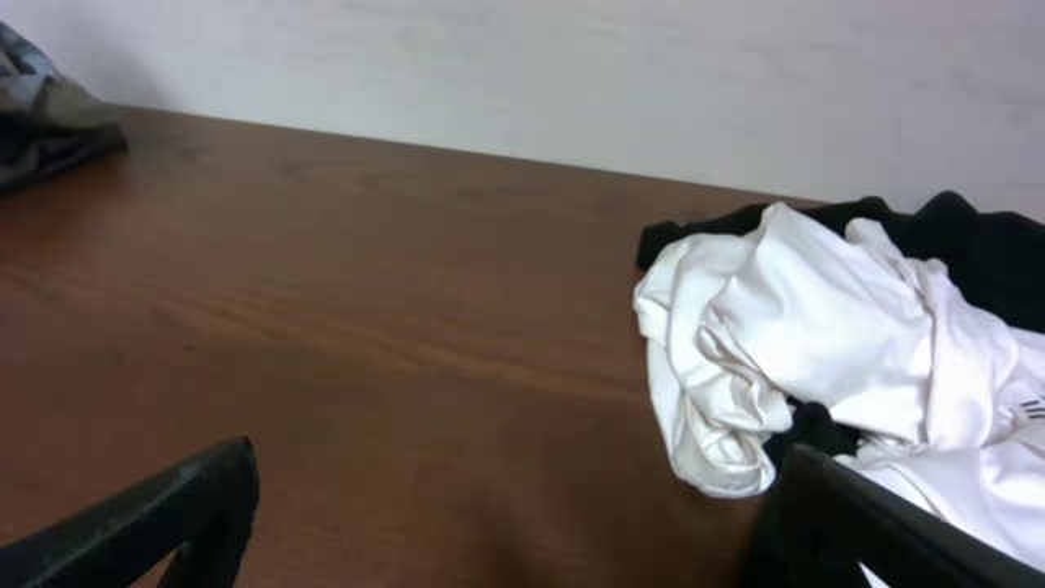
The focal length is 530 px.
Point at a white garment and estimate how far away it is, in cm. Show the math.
Location: (781, 309)
Opposite edges: (650, 373), (969, 306)
Size in pixels = √((969 − 650)² + (373 − 306)²) = 326 px
Physical size ≈ 17.9 cm
Depth = focal length × physical size / size in pixels = 530 × 17.9 / 326 = 29.1 cm
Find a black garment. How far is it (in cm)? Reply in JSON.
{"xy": [988, 245], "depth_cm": 46.8}
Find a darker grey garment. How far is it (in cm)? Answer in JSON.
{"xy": [59, 129], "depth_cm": 50.5}
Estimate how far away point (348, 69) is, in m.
0.586
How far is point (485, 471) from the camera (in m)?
0.277
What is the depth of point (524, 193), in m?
0.536
